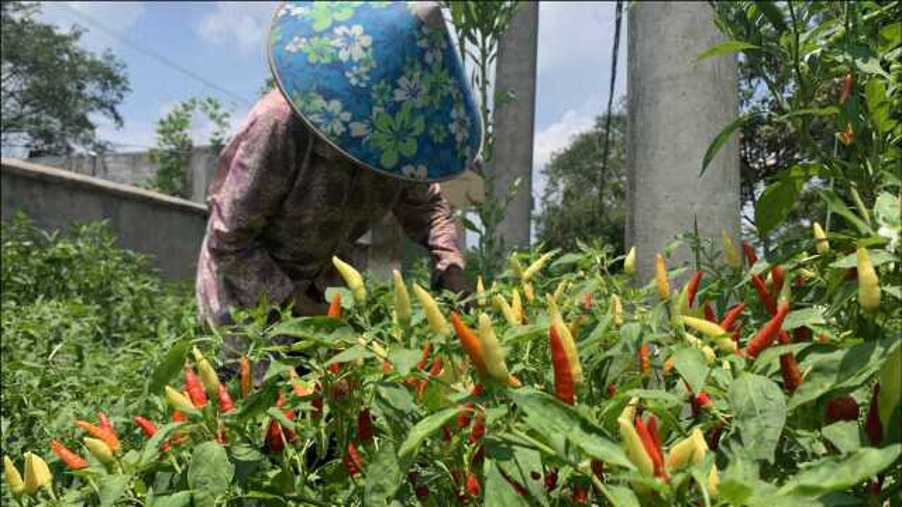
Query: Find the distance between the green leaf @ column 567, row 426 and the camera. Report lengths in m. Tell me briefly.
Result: The camera is separated from the green leaf @ column 567, row 426 by 0.784 m.
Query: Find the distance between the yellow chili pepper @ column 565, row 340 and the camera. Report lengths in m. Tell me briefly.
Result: The camera is separated from the yellow chili pepper @ column 565, row 340 by 0.829 m.
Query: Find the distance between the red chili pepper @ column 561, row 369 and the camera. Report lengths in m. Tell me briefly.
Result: The camera is separated from the red chili pepper @ column 561, row 369 by 0.830 m.
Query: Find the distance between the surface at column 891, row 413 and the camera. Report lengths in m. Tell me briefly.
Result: The camera is separated from the surface at column 891, row 413 by 0.752 m.
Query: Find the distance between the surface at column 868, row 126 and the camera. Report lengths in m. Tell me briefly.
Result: The camera is separated from the surface at column 868, row 126 by 0.888 m.
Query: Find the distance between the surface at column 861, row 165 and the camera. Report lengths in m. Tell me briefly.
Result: The camera is separated from the surface at column 861, row 165 by 0.883 m.
